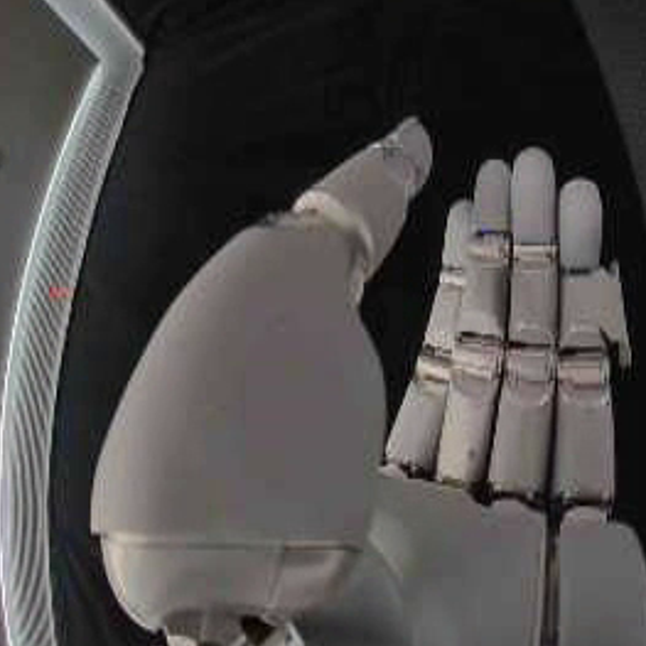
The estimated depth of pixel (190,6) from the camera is 130.3 centimetres.
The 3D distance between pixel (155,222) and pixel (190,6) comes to 98.9 centimetres.
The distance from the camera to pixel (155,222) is 107.9 centimetres.
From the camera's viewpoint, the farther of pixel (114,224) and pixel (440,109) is pixel (114,224).
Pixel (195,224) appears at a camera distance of 97.8 centimetres.
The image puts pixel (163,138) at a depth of 119.2 centimetres.
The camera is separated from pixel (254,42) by 106.6 centimetres.
